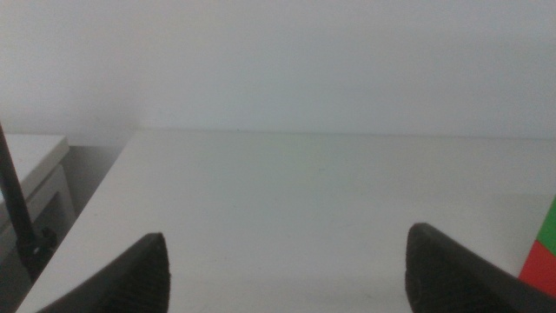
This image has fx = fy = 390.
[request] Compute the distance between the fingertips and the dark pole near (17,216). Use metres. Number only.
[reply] 0.400
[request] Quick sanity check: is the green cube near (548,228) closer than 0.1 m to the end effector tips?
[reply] No.
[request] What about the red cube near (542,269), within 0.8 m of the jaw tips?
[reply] Yes.
